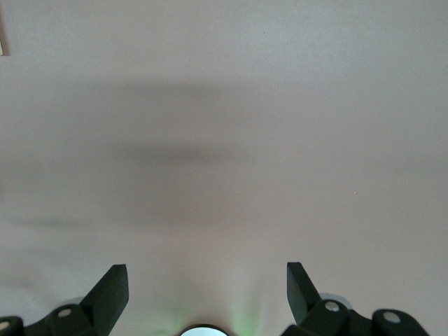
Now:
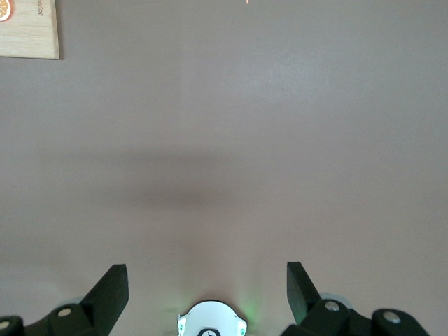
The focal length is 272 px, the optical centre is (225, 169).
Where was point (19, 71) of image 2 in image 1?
out of view
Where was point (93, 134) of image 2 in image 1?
[56, 150]
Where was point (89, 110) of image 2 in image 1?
[48, 122]
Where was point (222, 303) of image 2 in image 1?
[215, 329]
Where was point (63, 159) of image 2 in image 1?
[24, 179]
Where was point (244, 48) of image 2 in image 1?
[242, 44]
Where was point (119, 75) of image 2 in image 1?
[80, 79]
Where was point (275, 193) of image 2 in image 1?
[277, 220]
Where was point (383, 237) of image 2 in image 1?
[399, 267]
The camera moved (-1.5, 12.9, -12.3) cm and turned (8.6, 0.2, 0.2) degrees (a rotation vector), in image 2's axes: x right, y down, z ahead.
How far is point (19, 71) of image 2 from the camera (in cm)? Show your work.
Match in image 1: out of view, so can't triangulate
Depth ≈ 62.4 cm
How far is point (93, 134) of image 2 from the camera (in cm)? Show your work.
Match in image 1: (56, 150)
Lens distortion: small
Corrected for the turn = (56, 150) rotated by (-8.6, -0.2, -0.2) degrees = (55, 192)
Disparity in y = 192 - 134 = 58 px
Pixels from centre = 192 - 169 = 23 px
Depth = (focal length × move down - pixels from centre × move ahead) / disparity = (272 × 12.9 - 23 × (-12.3)) / 58 = (3508.8 - (-282.9)) / 58 = 3791.7 / 58 = 65.4 cm
